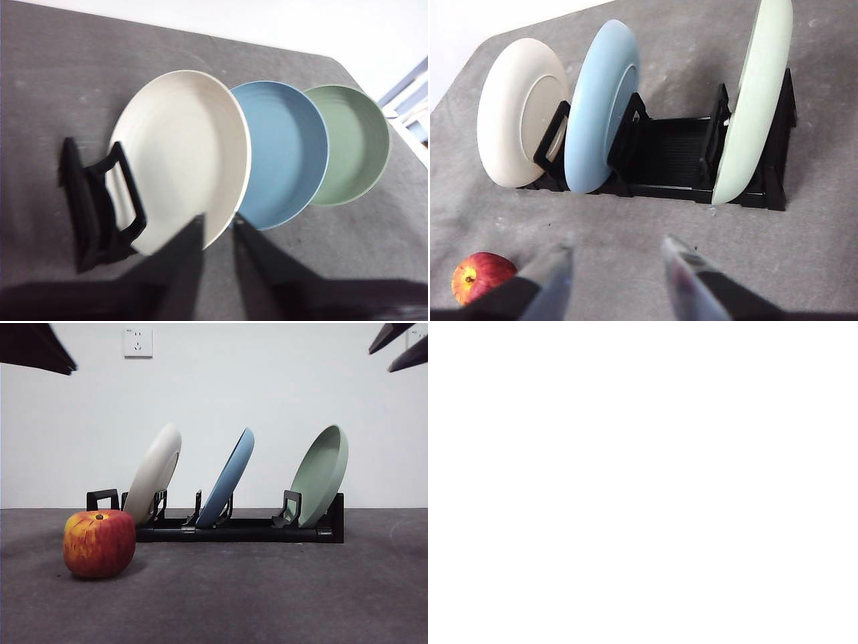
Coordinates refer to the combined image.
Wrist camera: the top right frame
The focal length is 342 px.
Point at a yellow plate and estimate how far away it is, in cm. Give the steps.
Position in the image: (519, 111)
Edges: (496, 182), (542, 42)
Size in pixels = sqrt((542 - 496)^2 + (182 - 42)^2) = 147 px
Physical size: about 18.8 cm
Distance from the camera = focal length * physical size / size in pixels = 342 * 18.8 / 147 = 43.7 cm
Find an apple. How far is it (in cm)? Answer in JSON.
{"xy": [483, 277], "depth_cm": 40.8}
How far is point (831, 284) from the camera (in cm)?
29.4
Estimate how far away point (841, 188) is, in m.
0.330
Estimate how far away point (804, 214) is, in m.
0.334
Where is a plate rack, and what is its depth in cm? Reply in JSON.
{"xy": [675, 160], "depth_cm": 43.6}
